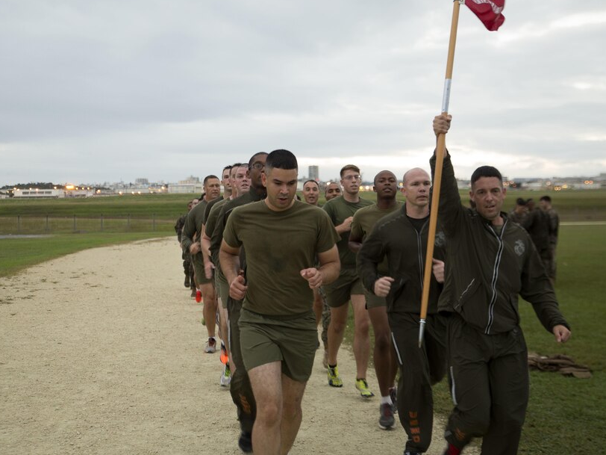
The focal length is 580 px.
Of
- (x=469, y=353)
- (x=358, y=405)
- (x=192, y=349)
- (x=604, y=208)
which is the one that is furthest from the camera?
(x=604, y=208)

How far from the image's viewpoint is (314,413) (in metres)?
6.53

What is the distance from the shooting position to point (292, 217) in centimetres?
465

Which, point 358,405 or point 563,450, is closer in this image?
point 563,450

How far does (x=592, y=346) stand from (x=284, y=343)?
7.42 m

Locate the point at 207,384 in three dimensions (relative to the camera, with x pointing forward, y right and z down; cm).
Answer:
(753, -123, 202)

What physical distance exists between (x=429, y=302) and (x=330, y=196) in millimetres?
5510

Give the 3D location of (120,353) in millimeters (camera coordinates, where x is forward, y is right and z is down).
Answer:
(9022, -2849, 1958)

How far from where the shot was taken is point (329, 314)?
8101mm

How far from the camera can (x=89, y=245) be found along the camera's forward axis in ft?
104

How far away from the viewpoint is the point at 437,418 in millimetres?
6466

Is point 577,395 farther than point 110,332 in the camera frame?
No

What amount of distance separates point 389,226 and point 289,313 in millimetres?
1549

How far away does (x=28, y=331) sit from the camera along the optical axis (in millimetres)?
10440

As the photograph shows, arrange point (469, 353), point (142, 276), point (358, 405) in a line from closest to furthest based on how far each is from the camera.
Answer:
1. point (469, 353)
2. point (358, 405)
3. point (142, 276)

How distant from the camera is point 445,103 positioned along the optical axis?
5018 millimetres

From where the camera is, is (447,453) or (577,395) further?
(577,395)

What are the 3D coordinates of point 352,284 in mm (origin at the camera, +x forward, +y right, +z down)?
(7246, 603, 695)

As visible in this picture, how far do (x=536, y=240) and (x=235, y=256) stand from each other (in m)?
12.2

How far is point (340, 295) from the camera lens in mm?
7307

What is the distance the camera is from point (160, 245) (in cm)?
3208

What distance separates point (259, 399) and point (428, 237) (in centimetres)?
203

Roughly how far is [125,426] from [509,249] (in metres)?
4.09
